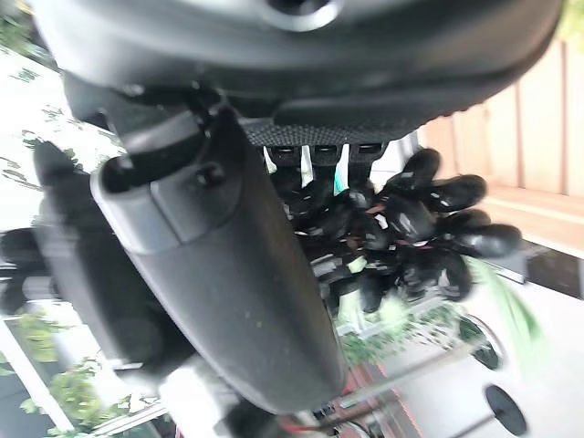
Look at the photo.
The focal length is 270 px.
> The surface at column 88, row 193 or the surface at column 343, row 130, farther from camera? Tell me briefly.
the surface at column 88, row 193
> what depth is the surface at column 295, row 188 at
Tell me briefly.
Roughly 15.5 cm.
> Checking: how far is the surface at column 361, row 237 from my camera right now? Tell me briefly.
Somewhere near 14.0 cm.
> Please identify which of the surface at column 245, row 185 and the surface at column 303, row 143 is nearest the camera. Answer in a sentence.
The surface at column 245, row 185 is closest.
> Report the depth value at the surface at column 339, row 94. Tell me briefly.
5.7 cm from the camera.
